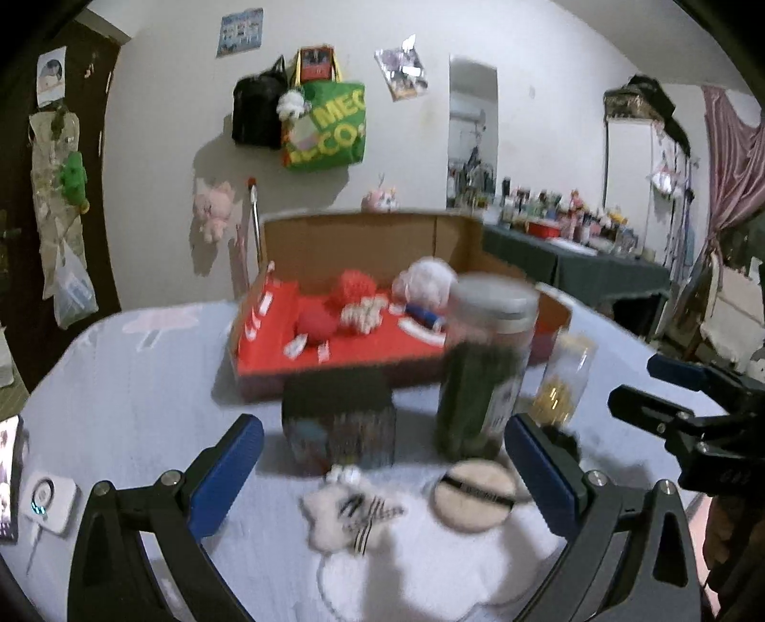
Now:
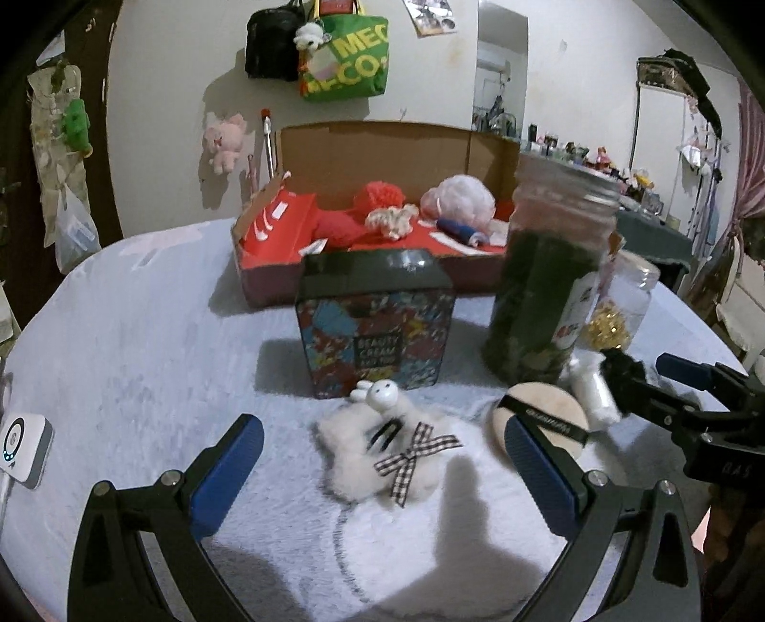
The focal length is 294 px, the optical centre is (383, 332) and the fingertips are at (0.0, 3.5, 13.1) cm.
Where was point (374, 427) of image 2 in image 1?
[342, 501]
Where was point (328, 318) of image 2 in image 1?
[305, 428]
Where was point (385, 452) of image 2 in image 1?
[351, 518]
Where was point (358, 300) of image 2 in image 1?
[325, 417]
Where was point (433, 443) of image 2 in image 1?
[385, 513]
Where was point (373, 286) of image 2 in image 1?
[335, 408]
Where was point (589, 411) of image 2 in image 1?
[518, 482]
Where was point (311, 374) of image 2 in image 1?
[297, 462]
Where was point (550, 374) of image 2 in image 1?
[489, 451]
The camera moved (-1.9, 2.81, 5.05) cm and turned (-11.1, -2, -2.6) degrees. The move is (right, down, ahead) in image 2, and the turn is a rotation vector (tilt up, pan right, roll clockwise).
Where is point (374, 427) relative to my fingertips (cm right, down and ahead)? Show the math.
Same point in image 1: (342, 501)
Lens distortion: too large to triangulate
Estimated depth ≈ 12.6 cm
Right of the camera = (x − centre x) × depth ÷ focal length = (374 − 383) × 12.6 ÷ 294 = -0.4 cm
Down from the camera = (y − centre y) × depth ÷ focal length = (427 − 332) × 12.6 ÷ 294 = 4.1 cm
From the fingertips = (right, down, depth) − fingertips = (-0.4, 4.1, 12.6) − (0.0, 3.5, 13.1) = (-0.4, 0.6, -0.5) cm
Is that point where the fingertips would close? yes
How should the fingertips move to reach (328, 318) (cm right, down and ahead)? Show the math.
Same point in image 1: (305, 428)
Lens distortion: too large to triangulate
Estimated depth ≈ 11.9 cm
Right of the camera = (x − centre x) × depth ÷ focal length = (328 − 383) × 11.9 ÷ 294 = -2.2 cm
Down from the camera = (y − centre y) × depth ÷ focal length = (318 − 332) × 11.9 ÷ 294 = -0.6 cm
From the fingertips = (right, down, depth) − fingertips = (-2.2, -0.6, 11.9) − (0.0, 3.5, 13.1) = (-2.2, -4.1, -1.2) cm
Is that point where the fingertips would close? no
